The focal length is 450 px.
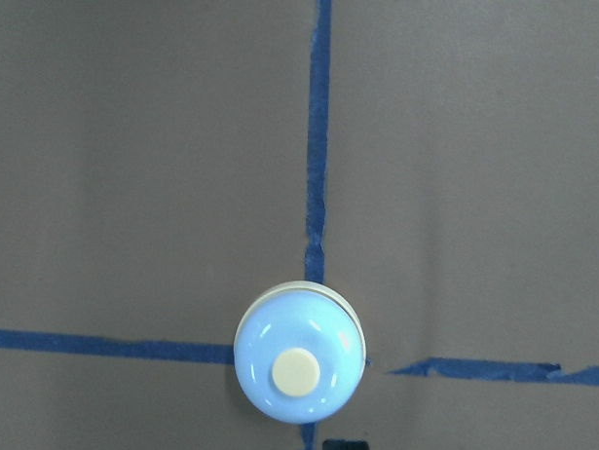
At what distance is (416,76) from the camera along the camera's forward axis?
22.8 centimetres

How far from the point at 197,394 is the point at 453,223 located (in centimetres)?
15.9

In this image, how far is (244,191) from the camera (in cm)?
23.3

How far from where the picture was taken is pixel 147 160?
23.6 centimetres

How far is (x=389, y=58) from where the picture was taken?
229 mm

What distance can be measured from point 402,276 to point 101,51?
195 millimetres

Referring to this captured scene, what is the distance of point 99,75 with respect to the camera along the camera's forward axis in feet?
0.78

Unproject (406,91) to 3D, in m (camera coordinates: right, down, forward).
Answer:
(0.054, -0.068, 0.228)

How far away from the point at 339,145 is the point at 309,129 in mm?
18

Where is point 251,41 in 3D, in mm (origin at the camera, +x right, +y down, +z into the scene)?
(-25, -95, 232)

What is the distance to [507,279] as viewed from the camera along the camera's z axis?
0.23m

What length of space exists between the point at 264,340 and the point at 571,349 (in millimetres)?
156

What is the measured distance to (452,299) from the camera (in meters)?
0.23

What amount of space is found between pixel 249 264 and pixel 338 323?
60mm

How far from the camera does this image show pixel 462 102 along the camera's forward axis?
0.23 meters

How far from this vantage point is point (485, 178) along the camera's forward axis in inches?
8.93

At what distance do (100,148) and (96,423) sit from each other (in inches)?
5.70

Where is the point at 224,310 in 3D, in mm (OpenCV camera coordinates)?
(-39, 44, 234)
